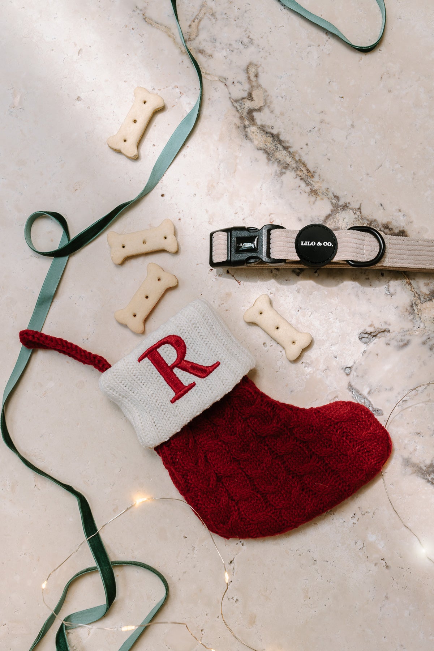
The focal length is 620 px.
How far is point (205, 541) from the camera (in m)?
0.418
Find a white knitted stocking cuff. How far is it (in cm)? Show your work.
Position in the image: (176, 373)
Edges: (125, 415), (228, 330)
Size in the image = sqrt((228 - 125)**2 + (415 - 330)**2) = 134 px
Physical size ~ 8.5 cm
Distance from the camera = focal length * physical size / size in the image = 620 * 8.5 / 134 = 39.3 cm
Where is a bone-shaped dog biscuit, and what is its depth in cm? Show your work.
Position in the image: (135, 122)
Edges: (120, 152), (151, 92)
Size in the image = sqrt((151 - 120)**2 + (152 - 92)**2) = 68 px
Physical size ~ 4.7 cm
Distance from the camera = focal length * physical size / size in the image = 620 * 4.7 / 68 = 42.9 cm
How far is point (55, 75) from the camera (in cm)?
44.5
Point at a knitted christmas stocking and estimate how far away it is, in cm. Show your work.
Position in the image: (233, 428)
Edges: (22, 331), (348, 495)
Size in the image = sqrt((348 - 22)**2 + (495 - 331)**2) = 365 px
Physical size ~ 23.8 cm
Distance from the camera = focal length * physical size / size in the image = 620 * 23.8 / 365 = 40.4 cm
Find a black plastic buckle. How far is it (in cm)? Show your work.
Position in the image: (246, 246)
Edges: (209, 252), (283, 227)
Size in the image = sqrt((283 - 209)**2 + (252 - 227)**2) = 78 px
Physical size ~ 5.2 cm
Distance from the camera = focal length * physical size / size in the image = 620 * 5.2 / 78 = 41.3 cm
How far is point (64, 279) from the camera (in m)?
0.437
